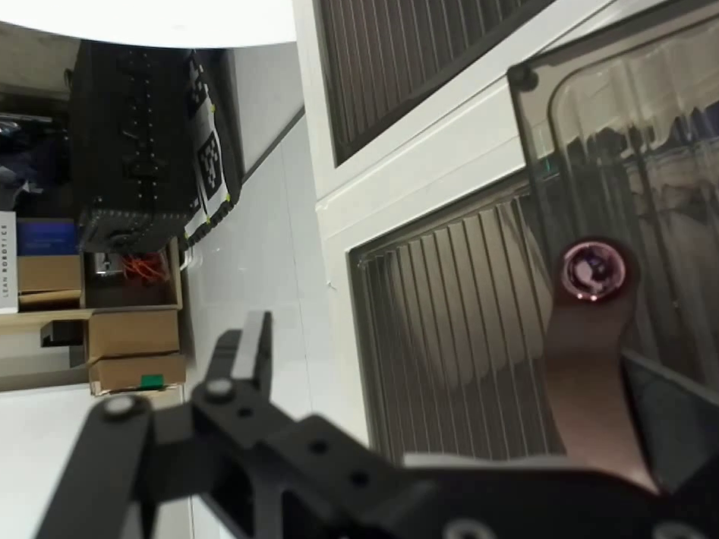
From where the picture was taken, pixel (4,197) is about 1978 mm away.
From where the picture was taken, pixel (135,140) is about 1741 mm away.
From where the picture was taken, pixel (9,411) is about 2043 mm away.
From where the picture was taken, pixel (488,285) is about 275 mm away.
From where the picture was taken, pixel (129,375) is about 1998 mm away.
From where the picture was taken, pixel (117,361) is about 1982 mm away.
